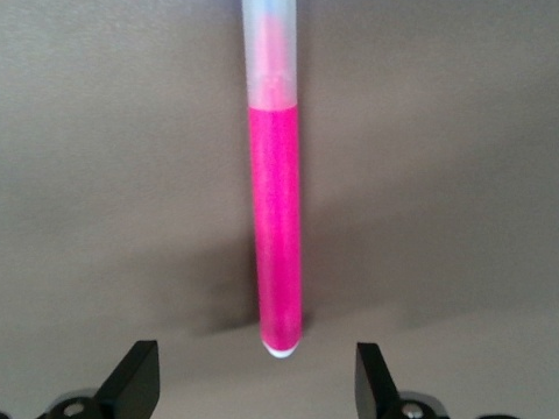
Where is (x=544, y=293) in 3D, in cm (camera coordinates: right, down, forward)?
(10.6, 3.4, 17.7)

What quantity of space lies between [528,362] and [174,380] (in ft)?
0.502

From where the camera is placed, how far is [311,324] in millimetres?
184

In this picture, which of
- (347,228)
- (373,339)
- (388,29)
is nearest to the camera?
(388,29)

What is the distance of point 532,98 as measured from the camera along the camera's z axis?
0.145 meters

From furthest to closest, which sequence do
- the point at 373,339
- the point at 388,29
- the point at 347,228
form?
the point at 373,339, the point at 347,228, the point at 388,29

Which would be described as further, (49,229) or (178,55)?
(49,229)

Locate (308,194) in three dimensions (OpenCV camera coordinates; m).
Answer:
(0.010, -0.005, 0.161)

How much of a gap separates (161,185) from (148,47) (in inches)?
1.84

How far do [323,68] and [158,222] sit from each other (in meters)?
0.080

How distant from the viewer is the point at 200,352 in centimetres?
19.0

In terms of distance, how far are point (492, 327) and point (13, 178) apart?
0.193 meters

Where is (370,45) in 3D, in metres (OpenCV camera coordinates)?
(0.029, -0.051, 0.139)

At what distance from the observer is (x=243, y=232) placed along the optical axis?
167 millimetres

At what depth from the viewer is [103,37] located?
0.139 meters

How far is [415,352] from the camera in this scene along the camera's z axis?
190 millimetres

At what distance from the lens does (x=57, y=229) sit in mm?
167

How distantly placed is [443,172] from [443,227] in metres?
0.022

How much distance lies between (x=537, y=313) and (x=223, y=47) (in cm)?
16.0

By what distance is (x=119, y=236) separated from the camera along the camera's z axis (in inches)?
6.62

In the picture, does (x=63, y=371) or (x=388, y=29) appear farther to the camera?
(x=63, y=371)

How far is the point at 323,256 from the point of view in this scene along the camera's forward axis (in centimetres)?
17.1

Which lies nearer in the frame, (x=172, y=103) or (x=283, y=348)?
(x=172, y=103)
